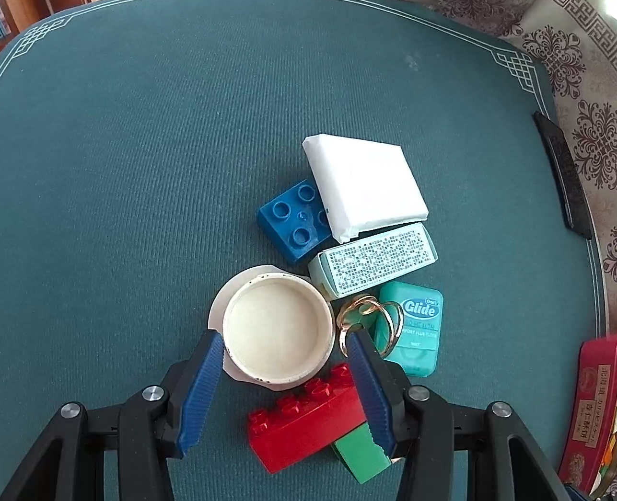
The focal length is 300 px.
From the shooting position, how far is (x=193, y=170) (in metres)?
0.157

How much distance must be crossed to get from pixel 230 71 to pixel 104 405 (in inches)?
9.16

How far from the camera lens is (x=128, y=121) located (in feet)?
0.510

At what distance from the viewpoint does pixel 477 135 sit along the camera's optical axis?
224 millimetres

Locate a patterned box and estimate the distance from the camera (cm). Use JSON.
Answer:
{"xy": [377, 260], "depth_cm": 14.0}

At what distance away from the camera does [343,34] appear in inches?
8.69

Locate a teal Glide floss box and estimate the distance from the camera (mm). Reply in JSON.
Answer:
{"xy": [415, 332], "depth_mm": 144}

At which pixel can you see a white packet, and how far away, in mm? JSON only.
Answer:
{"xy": [365, 188], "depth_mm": 142}

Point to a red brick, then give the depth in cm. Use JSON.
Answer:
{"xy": [305, 425], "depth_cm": 10.8}

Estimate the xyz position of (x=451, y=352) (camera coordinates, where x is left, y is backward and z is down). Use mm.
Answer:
(-93, -164, 64)

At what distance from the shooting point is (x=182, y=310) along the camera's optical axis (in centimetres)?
13.7

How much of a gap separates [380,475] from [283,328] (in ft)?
0.379

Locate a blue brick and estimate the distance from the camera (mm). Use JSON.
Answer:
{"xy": [295, 226], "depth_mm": 141}

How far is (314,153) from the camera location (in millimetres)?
139

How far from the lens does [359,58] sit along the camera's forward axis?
0.703 feet

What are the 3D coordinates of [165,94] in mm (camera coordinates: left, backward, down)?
(97, -166, -111)

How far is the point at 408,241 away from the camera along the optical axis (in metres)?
0.147

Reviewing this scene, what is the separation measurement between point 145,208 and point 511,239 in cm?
26.4

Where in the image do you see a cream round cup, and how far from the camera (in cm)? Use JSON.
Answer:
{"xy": [278, 332], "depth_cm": 12.4}

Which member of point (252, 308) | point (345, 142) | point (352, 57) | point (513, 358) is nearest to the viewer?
point (252, 308)

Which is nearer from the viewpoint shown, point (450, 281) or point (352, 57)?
point (450, 281)

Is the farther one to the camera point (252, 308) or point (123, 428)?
point (252, 308)

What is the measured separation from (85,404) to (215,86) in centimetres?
21.9
